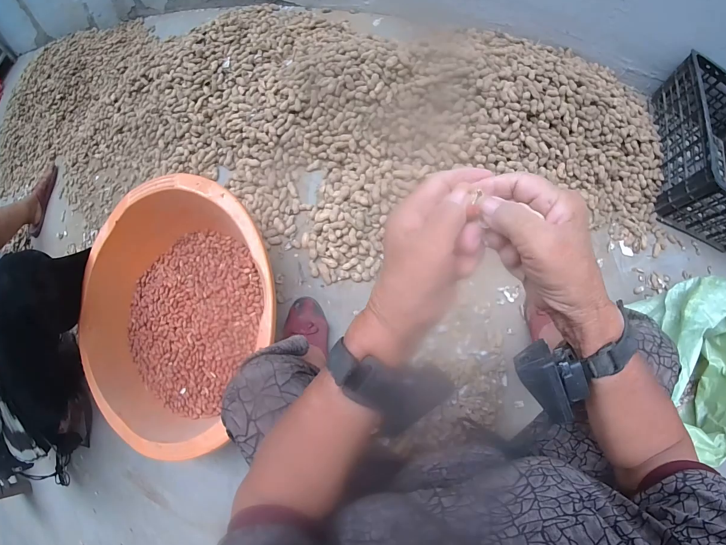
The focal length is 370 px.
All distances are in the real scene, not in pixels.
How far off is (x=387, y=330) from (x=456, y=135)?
57.8 centimetres

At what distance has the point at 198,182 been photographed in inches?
24.40

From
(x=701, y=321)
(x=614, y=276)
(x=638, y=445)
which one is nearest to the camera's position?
(x=638, y=445)

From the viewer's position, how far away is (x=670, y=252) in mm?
683

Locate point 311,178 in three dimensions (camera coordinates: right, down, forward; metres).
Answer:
(-0.124, -0.211, 0.818)

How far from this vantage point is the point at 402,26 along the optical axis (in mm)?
944

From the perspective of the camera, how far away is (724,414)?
1.454ft

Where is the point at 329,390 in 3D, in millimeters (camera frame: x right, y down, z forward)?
(-25, 81, 248)

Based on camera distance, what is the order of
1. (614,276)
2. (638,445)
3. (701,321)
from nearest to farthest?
(638,445)
(701,321)
(614,276)

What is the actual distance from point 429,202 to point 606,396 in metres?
0.208

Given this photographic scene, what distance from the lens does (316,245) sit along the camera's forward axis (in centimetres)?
76.0

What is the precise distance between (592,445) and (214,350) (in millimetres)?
666

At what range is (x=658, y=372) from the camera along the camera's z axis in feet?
0.856

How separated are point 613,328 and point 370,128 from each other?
0.664m

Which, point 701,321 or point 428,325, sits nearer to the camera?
point 428,325

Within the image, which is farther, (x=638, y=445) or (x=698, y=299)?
(x=698, y=299)

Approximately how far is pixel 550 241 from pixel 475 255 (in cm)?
5.3

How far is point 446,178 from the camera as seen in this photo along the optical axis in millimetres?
261

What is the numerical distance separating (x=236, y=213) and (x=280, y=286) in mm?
210

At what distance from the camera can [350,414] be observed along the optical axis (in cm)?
24.4

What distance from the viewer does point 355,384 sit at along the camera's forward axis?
244 mm

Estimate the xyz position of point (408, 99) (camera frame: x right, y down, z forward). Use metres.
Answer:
(0.082, -0.369, 0.723)
